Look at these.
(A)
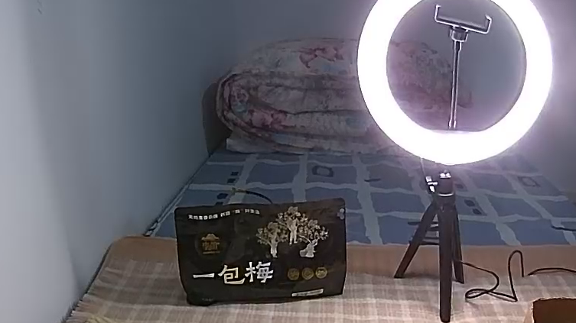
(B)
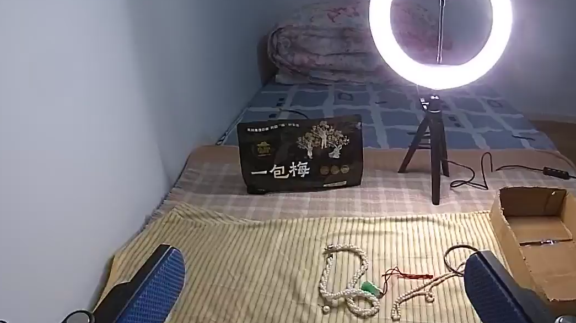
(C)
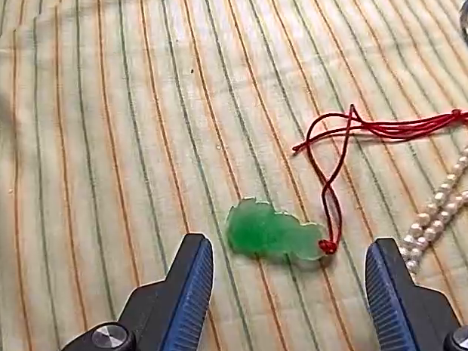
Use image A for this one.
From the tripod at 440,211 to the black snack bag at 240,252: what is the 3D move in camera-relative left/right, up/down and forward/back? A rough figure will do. Left by 28cm; down by 6cm; forward by 2cm
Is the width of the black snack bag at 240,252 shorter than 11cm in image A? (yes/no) No
